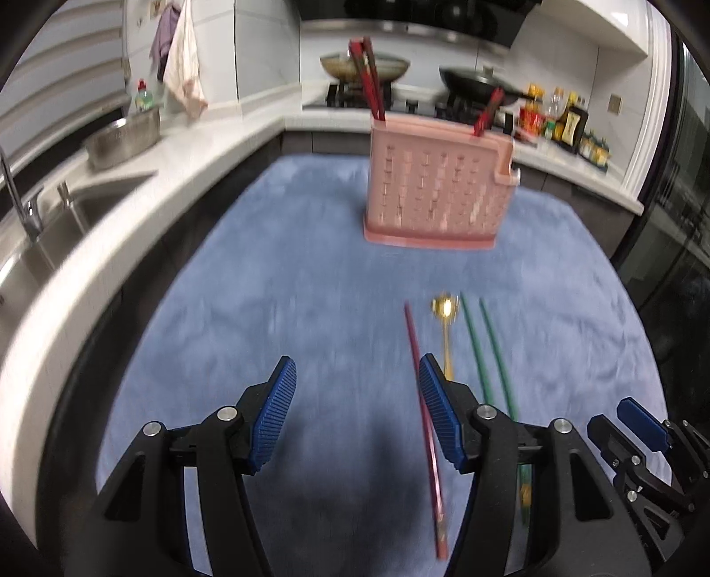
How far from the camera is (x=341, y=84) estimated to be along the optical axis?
2.547 ft

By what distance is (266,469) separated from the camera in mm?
164

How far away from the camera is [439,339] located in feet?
0.816

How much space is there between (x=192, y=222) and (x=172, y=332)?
9.02 inches

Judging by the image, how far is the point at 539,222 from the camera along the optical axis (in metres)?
0.412

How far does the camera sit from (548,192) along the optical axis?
0.673 metres

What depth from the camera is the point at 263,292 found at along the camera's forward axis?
0.278m

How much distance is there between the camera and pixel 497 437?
0.062 metres

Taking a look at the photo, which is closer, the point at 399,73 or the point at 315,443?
the point at 315,443

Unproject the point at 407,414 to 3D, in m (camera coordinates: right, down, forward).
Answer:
(0.041, 0.101, 0.200)

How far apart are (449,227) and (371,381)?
0.690ft

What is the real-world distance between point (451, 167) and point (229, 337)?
11.23 inches

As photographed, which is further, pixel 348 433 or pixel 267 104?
pixel 267 104

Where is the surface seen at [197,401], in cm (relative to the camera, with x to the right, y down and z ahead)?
(-13.8, 9.8, 19.4)

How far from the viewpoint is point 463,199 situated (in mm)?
290

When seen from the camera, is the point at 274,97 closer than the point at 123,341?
No

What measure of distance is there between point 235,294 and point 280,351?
0.090 metres
